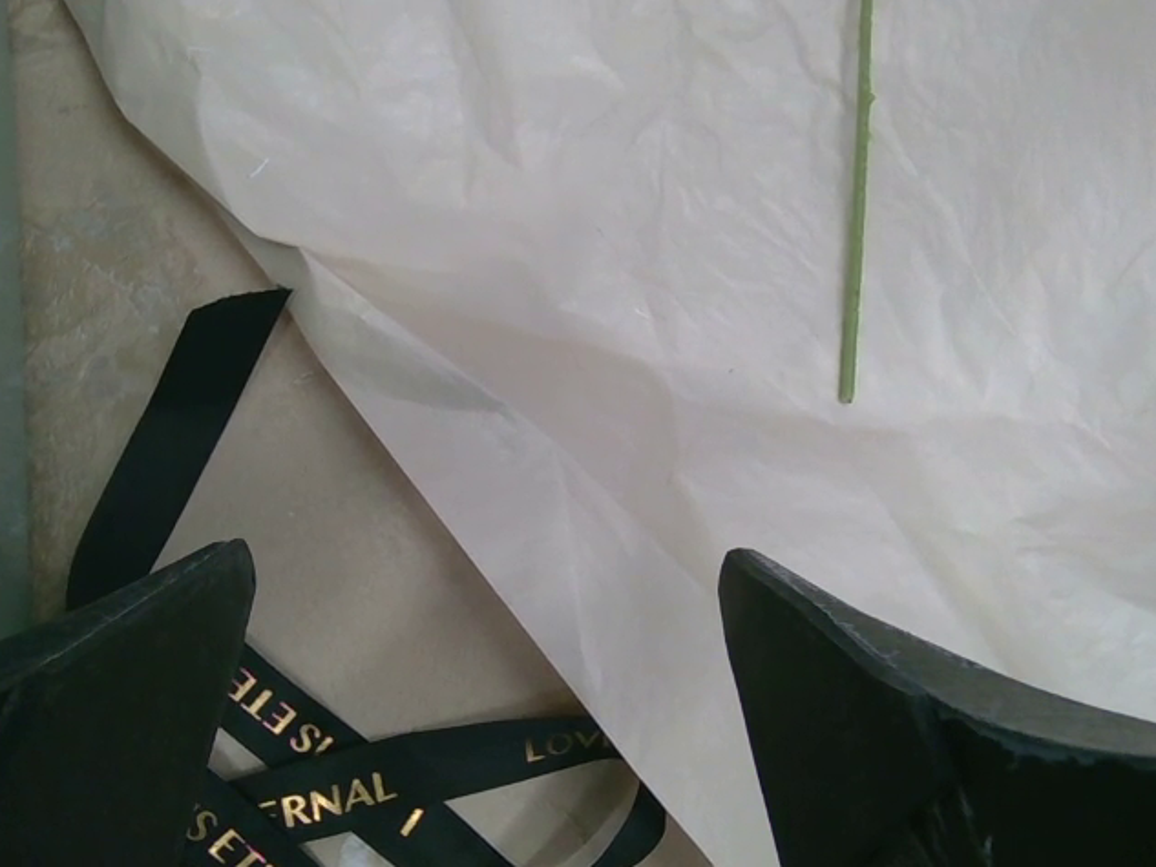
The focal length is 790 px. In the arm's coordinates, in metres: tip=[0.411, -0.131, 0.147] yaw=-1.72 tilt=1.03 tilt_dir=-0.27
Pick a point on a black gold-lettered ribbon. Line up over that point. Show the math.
Black gold-lettered ribbon: pixel (338, 783)
Where the gripper would land: (421, 568)
Offset right in the picture ≈ -0.026 m
Offset up in the picture ≈ -0.071 m
Picture right, in the arm's axes = (cos(yaw), sin(yaw)) = (cos(-1.72), sin(-1.72)) = (-0.149, -0.989)
Picture up, in the arm's axes = (-sin(yaw), cos(yaw)) = (0.989, -0.149)
Move = offset right × picture right + offset up × picture up = -0.026 × (-0.149, -0.989) + (-0.071) × (0.989, -0.149) = (-0.066, 0.036) m
Target = tip + move = (0.411, -0.131) + (-0.066, 0.036) = (0.345, -0.095) m
Distance to move = √((-0.066)² + 0.036²) = 0.075 m
Lined up before moving (within 0.02 m)? 0.075 ≥ 0.02, so no
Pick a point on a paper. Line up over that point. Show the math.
Paper: pixel (537, 163)
Where the gripper would land: (421, 568)
Offset right in the picture ≈ 0.039 m
Offset up in the picture ≈ 0.156 m
Picture right, in the arm's axes = (cos(yaw), sin(yaw)) = (cos(-1.72), sin(-1.72)) = (-0.149, -0.989)
Picture up, in the arm's axes = (-sin(yaw), cos(yaw)) = (0.989, -0.149)
Move = offset right × picture right + offset up × picture up = 0.039 × (-0.149, -0.989) + 0.156 × (0.989, -0.149) = (0.148, -0.062) m
Target = tip + move = (0.411, -0.131) + (0.148, -0.062) = (0.559, -0.193) m
Distance to move = √(0.148² + (-0.062)²) = 0.160 m
Lined up before moving (within 0.02 m)? 0.160 ≥ 0.02, so no
